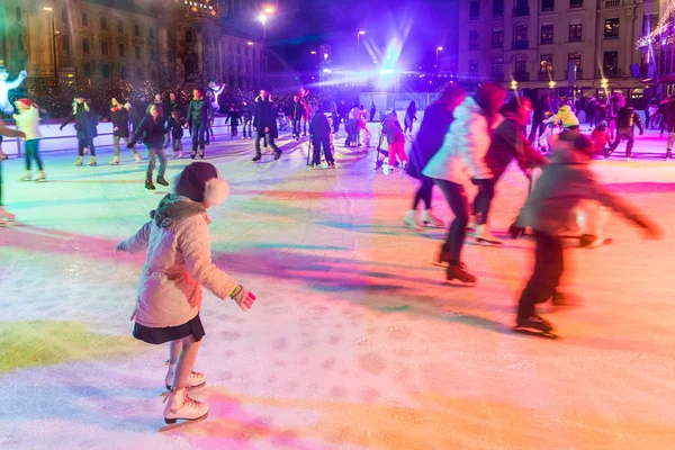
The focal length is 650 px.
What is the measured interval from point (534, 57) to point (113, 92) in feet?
130

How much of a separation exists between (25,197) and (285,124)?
84.9 ft

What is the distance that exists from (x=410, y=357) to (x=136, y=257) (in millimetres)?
3594

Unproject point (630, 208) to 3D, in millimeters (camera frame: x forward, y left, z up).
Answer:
(3781, -1703, 95)

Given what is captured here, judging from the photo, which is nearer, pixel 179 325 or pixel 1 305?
pixel 179 325

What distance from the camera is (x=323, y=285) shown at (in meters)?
5.44

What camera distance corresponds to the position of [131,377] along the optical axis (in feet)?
11.7

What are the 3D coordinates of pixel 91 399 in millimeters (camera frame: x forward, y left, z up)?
(3275, 1237, -881)

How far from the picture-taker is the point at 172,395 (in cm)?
300

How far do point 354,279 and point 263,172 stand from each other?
348 inches

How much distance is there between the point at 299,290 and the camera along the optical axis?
526 cm

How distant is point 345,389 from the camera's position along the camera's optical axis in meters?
3.37

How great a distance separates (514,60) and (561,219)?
61.5 meters

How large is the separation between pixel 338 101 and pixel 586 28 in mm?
30173

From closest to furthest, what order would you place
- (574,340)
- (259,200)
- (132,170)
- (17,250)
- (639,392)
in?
(639,392) < (574,340) < (17,250) < (259,200) < (132,170)

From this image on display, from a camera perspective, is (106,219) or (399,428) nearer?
(399,428)

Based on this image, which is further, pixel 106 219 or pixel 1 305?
pixel 106 219

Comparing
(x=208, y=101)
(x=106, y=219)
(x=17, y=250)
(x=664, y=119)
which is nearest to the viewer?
(x=17, y=250)

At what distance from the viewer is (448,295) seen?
5117mm

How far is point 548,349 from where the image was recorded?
3.95m

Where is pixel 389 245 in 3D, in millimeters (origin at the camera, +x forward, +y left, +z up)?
(6879, -553, -220)

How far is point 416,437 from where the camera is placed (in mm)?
2857

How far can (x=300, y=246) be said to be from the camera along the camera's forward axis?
6.89 metres
